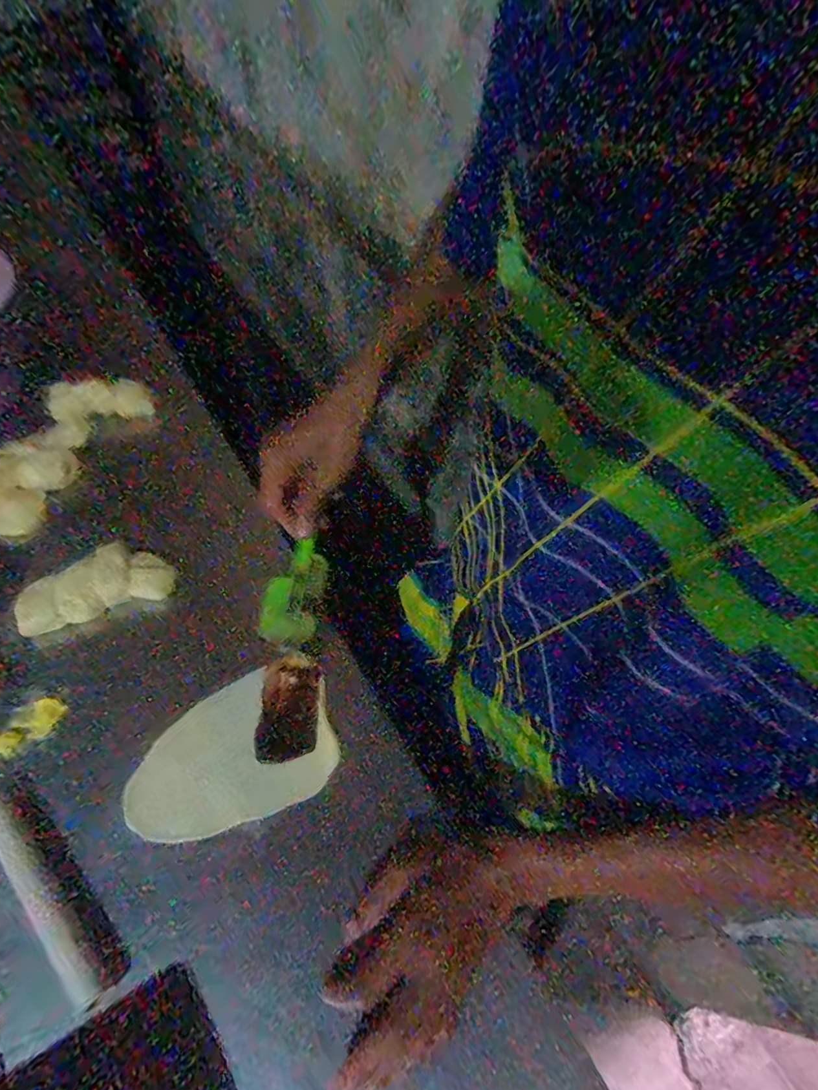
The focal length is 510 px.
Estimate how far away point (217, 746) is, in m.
0.419
